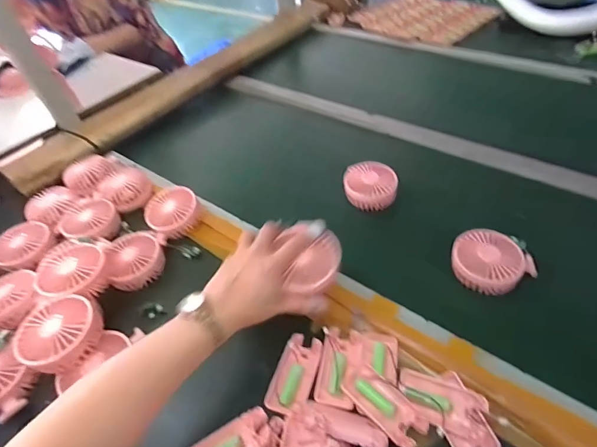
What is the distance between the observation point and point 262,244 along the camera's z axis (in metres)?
0.450

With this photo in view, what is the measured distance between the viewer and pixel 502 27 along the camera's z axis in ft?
3.398

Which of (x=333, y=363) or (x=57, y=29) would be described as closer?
(x=333, y=363)

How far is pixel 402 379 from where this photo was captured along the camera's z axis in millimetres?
448

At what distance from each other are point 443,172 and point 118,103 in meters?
0.742

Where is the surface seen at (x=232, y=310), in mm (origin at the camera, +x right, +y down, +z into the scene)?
(-71, 93, 410)

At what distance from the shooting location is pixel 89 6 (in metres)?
1.132

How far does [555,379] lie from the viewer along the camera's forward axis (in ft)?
1.976

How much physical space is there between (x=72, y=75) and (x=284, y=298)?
0.957 meters

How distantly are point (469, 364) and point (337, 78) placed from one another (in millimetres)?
1116

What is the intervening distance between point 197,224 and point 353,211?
33.4 centimetres

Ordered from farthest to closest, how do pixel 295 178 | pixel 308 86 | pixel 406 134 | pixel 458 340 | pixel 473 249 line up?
1. pixel 308 86
2. pixel 295 178
3. pixel 406 134
4. pixel 473 249
5. pixel 458 340

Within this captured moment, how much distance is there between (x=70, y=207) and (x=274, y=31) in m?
0.708

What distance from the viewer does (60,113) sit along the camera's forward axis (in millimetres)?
830

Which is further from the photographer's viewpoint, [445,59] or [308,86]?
[308,86]

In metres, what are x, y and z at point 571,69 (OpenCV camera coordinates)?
(0.637, -0.359, 0.844)

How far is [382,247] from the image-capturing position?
759 millimetres

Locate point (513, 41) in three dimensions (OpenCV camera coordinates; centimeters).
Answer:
(59.9, -50.8, 101.0)

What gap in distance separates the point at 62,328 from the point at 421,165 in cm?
63.2

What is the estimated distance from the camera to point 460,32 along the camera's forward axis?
1.004 meters

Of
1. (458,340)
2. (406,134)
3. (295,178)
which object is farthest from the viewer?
(295,178)

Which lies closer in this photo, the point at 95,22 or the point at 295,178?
the point at 295,178

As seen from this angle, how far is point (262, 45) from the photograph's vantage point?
3.308ft
